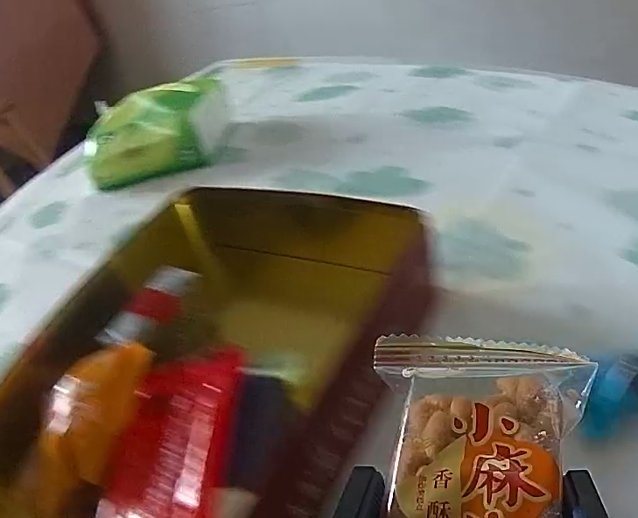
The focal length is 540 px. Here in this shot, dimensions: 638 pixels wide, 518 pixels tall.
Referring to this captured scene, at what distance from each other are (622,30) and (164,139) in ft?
3.229

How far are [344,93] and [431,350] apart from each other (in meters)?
0.383

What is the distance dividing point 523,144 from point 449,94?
0.114 m

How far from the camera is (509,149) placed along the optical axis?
1.080ft

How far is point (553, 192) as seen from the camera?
10.99 inches

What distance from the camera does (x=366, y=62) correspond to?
540 mm

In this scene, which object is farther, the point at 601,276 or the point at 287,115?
the point at 287,115

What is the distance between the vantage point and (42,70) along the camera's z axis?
7.075ft

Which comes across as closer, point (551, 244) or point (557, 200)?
point (551, 244)

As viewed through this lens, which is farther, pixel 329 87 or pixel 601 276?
pixel 329 87

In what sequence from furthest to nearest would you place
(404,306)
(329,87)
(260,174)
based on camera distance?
(329,87) → (260,174) → (404,306)

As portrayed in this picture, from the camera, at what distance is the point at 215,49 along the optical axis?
1742 mm

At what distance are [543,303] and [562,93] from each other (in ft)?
0.831

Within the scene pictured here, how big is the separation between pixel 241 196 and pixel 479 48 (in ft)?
3.612

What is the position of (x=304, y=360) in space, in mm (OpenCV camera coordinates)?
(-6, 42, 228)

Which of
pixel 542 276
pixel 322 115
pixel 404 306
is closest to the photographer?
pixel 404 306

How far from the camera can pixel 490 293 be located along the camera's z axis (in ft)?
0.748

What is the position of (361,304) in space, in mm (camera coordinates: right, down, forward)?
(19, 21, 245)

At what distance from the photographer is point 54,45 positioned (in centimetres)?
216.7

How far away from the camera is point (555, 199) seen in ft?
0.899

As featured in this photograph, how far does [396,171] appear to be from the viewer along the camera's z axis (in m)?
0.334

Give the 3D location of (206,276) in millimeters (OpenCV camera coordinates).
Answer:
(-62, 8, 292)

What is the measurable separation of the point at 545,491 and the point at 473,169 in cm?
25.3
